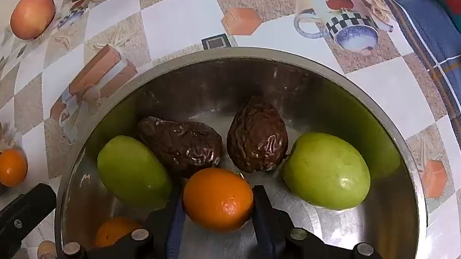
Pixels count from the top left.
* **the orange aperture needed:** 3.4 cm
* **the larger green fruit distance from lens:** 9.7 cm
